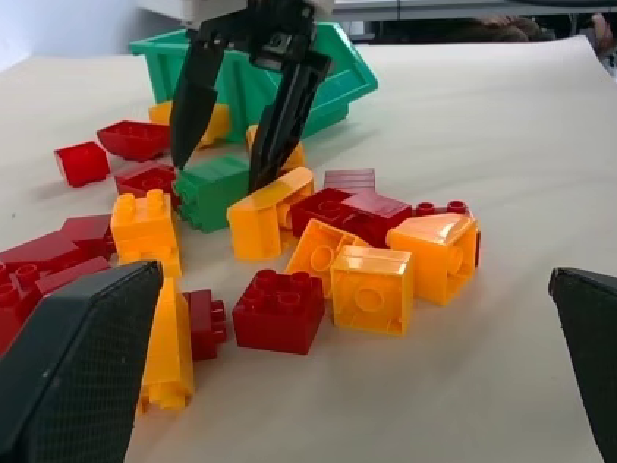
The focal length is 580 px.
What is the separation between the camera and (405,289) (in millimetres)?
244

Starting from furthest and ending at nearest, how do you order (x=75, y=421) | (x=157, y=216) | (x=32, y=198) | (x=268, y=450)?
(x=32, y=198)
(x=157, y=216)
(x=268, y=450)
(x=75, y=421)

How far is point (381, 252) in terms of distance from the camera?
0.25 m

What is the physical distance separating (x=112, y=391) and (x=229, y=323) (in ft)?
0.62

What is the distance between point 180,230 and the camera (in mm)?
358

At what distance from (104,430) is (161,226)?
21.8 cm

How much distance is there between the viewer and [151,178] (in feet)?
1.20

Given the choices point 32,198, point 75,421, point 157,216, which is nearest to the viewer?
point 75,421

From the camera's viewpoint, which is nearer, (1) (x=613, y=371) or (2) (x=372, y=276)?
(1) (x=613, y=371)

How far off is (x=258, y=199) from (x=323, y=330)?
8.7 cm

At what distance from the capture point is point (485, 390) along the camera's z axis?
0.704ft

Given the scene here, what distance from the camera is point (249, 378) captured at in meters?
0.23

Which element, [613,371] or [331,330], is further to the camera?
[331,330]

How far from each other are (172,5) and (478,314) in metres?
0.21

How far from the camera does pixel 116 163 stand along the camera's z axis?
45.7 centimetres

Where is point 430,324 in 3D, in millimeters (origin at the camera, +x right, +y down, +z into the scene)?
(54, 41, 254)

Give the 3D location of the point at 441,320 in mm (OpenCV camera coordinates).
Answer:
(59, 40, 255)

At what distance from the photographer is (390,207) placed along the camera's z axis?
0.29m

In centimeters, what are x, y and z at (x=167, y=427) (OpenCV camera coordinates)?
(-5.2, 7.3, 21.2)

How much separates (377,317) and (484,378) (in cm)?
5.1

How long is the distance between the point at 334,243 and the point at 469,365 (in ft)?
0.29

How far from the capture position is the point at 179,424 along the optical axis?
21.3cm

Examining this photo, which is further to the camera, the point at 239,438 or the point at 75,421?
the point at 239,438
